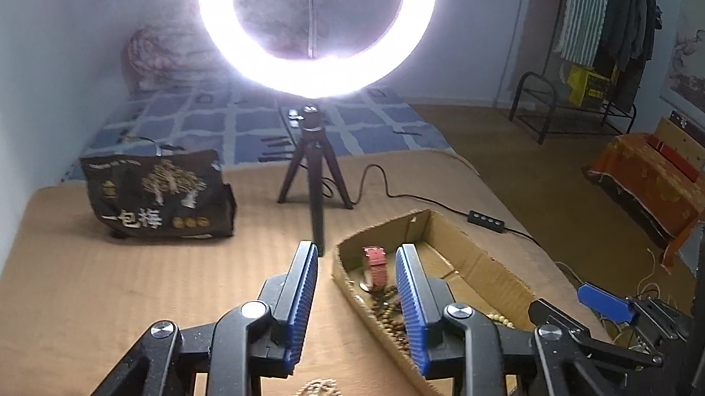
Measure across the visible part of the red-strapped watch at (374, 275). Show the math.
True size ≈ 5.4 cm
Endpoints: (374, 246), (375, 291)
Size in the image = √((375 − 374)² + (291 − 246)²) = 45 px
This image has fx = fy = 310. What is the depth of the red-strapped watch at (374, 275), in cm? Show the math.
Depth = focal length × true size / size in the image = 310 × 5.4 / 45 = 37.2 cm
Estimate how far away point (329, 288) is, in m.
0.380
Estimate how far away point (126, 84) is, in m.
0.879
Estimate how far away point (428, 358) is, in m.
0.068
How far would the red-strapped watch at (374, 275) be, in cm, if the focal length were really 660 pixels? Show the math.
Depth = focal length × true size / size in the image = 660 × 5.4 / 45 = 79.2 cm
